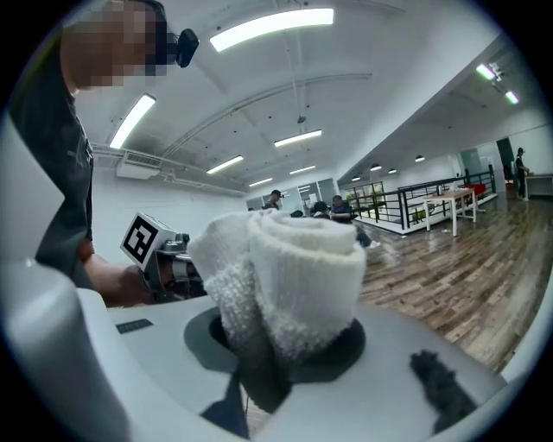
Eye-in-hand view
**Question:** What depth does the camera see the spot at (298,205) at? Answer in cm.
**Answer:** 556.5 centimeters.

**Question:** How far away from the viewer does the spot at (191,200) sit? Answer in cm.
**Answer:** 404.4 centimeters or so.

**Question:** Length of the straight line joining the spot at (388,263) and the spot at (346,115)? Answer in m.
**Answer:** Somewhere around 4.293 meters.

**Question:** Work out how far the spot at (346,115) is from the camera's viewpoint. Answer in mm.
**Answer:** The depth is 3086 millimeters.

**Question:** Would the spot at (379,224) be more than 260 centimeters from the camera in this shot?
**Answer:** yes

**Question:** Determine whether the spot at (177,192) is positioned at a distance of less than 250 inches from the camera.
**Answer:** yes

